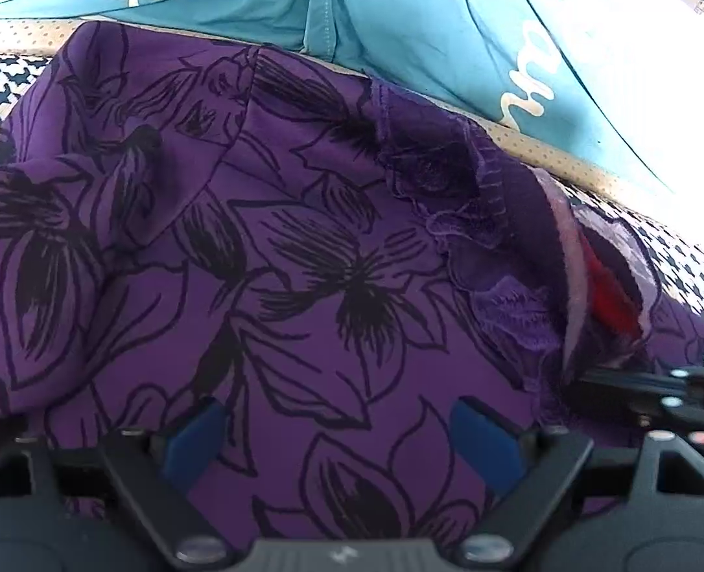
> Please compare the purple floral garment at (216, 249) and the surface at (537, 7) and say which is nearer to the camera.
the purple floral garment at (216, 249)
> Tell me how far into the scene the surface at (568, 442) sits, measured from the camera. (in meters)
0.091 meters
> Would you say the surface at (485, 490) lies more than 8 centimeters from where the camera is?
yes
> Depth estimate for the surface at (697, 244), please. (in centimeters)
36.3 centimeters
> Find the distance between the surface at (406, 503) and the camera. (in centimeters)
15.7 centimeters
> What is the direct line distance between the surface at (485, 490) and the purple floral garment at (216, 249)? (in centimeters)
13.9 centimeters
